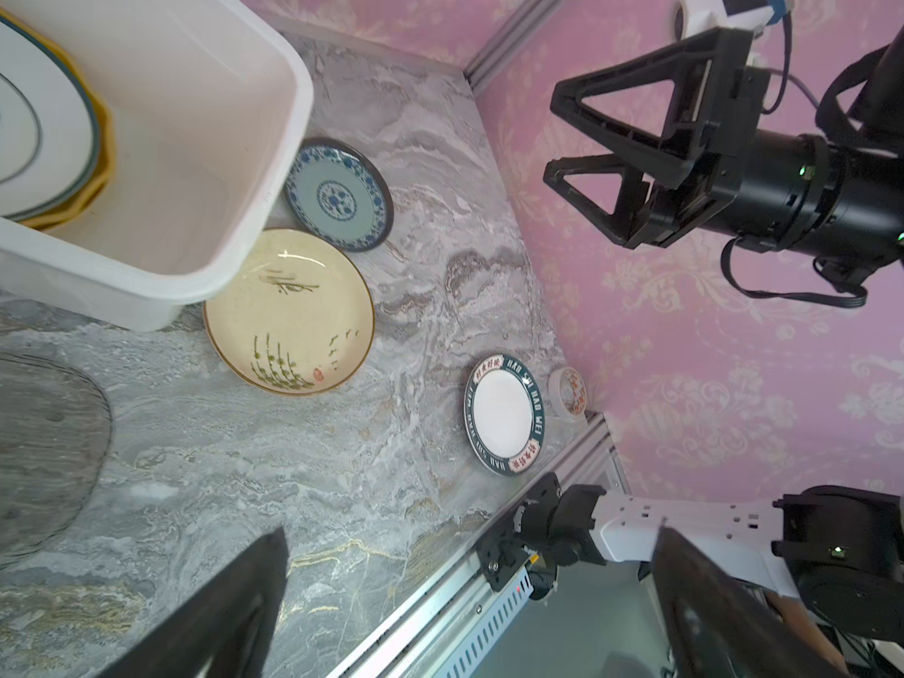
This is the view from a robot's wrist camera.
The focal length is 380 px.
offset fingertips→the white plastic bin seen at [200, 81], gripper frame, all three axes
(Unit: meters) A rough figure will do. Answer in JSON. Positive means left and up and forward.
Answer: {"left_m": 0.23, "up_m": 0.12, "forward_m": 0.34}
